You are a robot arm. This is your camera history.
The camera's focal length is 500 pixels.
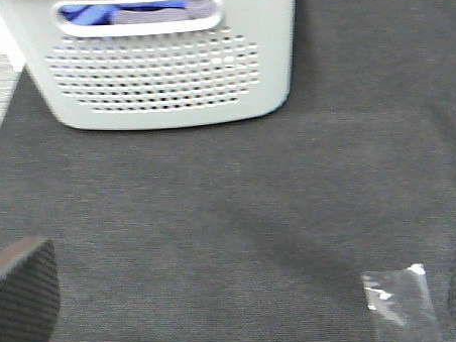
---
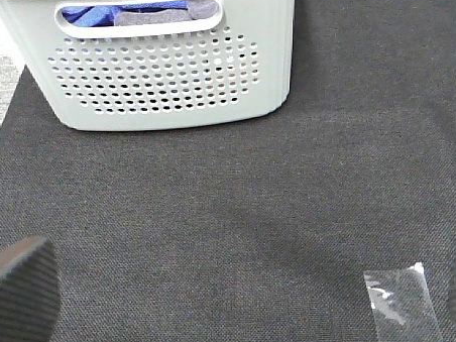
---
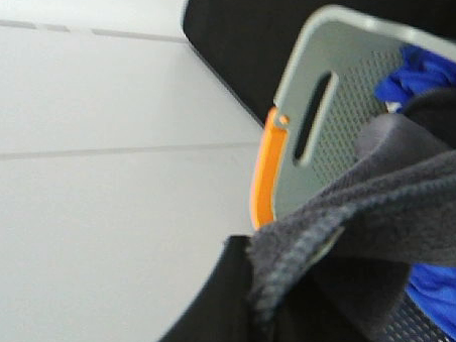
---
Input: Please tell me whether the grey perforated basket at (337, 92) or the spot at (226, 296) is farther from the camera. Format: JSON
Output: {"answer": "grey perforated basket at (337, 92)"}
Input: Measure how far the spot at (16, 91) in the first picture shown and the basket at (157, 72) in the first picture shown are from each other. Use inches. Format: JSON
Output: {"answer_in": 7.8}
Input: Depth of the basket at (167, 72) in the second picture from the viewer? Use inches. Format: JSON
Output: {"answer_in": 16.3}
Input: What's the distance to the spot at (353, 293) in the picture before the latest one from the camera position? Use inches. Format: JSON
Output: {"answer_in": 14.5}
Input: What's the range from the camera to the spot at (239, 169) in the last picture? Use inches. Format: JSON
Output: {"answer_in": 28.3}
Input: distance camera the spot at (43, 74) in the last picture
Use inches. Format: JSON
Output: {"answer_in": 31.7}
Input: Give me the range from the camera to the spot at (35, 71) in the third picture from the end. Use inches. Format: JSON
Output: {"answer_in": 16.6}
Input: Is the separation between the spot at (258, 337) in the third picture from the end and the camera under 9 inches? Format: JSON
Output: {"answer": false}
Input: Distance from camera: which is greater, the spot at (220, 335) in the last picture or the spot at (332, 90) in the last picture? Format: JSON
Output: {"answer": "spot at (332, 90) in the last picture"}
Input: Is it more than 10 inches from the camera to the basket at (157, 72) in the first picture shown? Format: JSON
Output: {"answer": true}
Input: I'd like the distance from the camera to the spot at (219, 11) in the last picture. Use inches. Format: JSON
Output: {"answer_in": 37.5}
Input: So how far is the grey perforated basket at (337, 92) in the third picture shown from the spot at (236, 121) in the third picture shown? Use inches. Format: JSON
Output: {"answer_in": 13.0}
